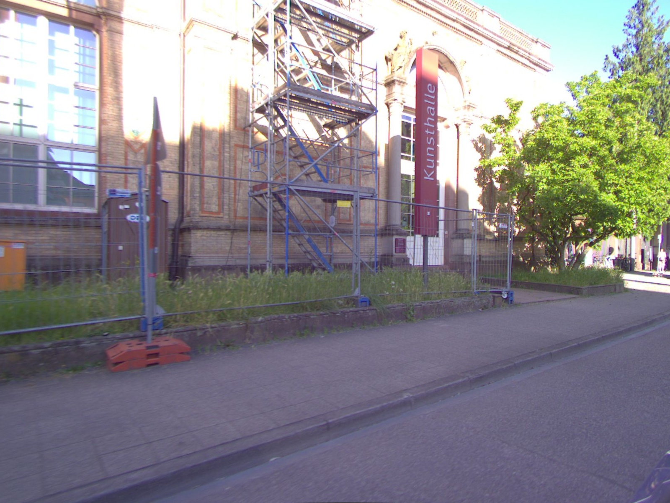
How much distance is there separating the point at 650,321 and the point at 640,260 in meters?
25.3

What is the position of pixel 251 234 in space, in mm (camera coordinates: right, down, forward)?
(-2172, -421, 10830)

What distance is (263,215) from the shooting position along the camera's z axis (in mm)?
10978

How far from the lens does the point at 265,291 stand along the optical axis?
6.87m

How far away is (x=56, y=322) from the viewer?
4.83 m

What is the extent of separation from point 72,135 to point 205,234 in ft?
12.0

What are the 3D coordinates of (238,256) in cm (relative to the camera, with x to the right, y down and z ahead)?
(-243, 13, 1056)

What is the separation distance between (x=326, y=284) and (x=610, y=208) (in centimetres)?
975

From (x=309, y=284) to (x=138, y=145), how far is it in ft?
19.2

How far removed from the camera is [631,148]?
12538 millimetres

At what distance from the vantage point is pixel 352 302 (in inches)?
291

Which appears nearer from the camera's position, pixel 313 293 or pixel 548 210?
pixel 313 293

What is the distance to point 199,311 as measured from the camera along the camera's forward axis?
5.65 meters

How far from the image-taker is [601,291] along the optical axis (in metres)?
13.0

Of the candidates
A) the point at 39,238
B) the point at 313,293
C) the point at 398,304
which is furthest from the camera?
the point at 39,238

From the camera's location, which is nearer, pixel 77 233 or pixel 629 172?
pixel 77 233

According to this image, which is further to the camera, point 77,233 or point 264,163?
point 264,163

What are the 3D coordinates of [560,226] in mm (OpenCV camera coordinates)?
(8518, -919, 15481)

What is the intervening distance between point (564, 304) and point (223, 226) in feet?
28.5

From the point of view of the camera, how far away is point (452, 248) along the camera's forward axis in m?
15.4

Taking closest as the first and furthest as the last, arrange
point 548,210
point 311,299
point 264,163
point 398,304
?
point 311,299 → point 398,304 → point 264,163 → point 548,210

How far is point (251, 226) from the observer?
35.2 ft

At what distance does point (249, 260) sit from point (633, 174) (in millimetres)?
12279
